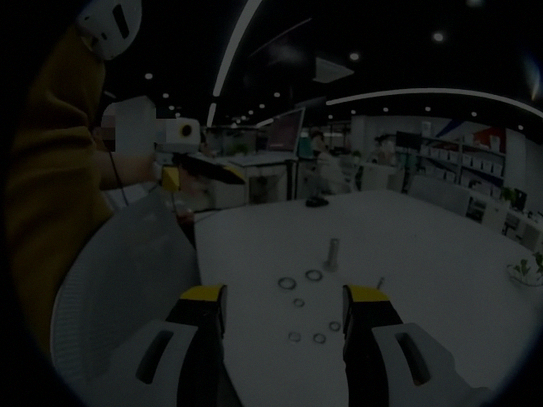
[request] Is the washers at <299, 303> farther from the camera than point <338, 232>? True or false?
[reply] False.
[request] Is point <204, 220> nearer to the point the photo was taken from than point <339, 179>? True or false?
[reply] True.
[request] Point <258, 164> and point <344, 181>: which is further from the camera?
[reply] point <344, 181>
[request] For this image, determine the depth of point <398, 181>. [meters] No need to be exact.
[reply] 2.7
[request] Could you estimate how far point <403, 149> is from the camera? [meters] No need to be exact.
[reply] 2.5
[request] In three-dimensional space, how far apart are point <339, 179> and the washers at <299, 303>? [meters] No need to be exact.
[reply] 2.2
